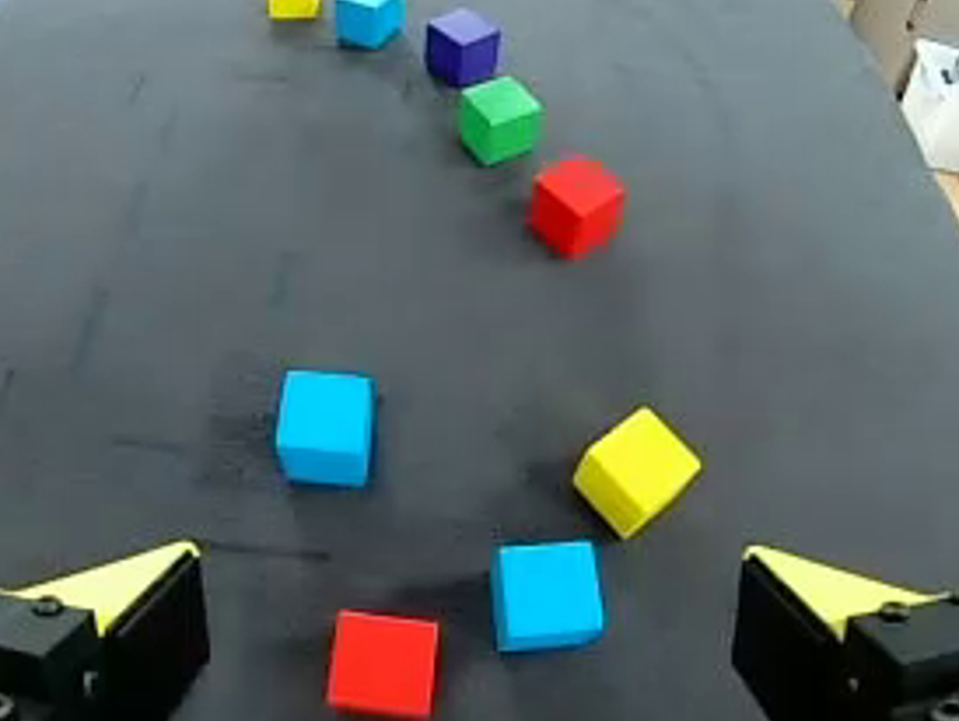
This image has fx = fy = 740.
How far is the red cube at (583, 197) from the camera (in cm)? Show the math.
Physical size ≈ 4.3 cm
Edge pixels: (543, 238), (610, 172)
Size in the image = √((610 − 543)² + (238 − 172)²) = 94 px
Depth = focal length × physical size / size in the image = 740 × 4.3 / 94 = 33.9 cm
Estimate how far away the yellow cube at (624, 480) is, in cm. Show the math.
Physical size ≈ 3.7 cm
Edge pixels: (597, 506), (674, 435)
Size in the image = √((674 − 597)² + (506 − 435)²) = 105 px
Depth = focal length × physical size / size in the image = 740 × 3.7 / 105 = 26.1 cm
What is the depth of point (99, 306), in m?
0.304
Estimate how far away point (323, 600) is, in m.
0.236
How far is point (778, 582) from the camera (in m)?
0.088
